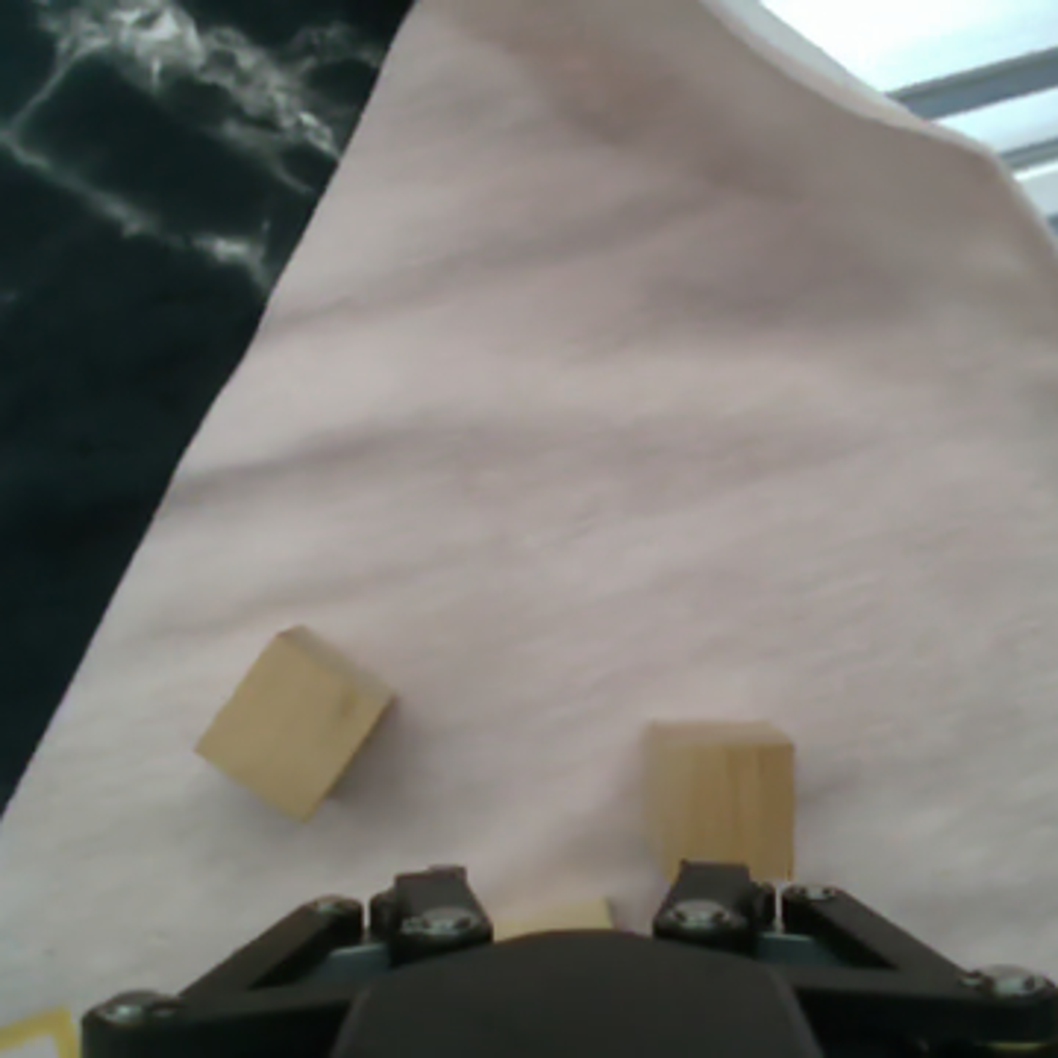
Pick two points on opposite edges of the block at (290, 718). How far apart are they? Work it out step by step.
Actual size ≈ 2.8 cm
Opposite edges: (242, 684), (350, 760)
Size in the image = √((350 − 242)² + (760 − 684)²) = 132 px
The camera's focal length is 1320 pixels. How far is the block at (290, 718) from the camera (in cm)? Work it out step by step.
Distance from the camera = focal length × actual size / size in the image = 1320 × 2.8 / 132 = 28.0 cm
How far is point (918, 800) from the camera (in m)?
0.32
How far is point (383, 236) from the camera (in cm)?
31.6
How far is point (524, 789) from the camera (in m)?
0.32
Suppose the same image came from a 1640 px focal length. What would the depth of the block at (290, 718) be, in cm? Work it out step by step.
Distance from the camera = focal length × actual size / size in the image = 1640 × 2.8 / 132 = 34.8 cm
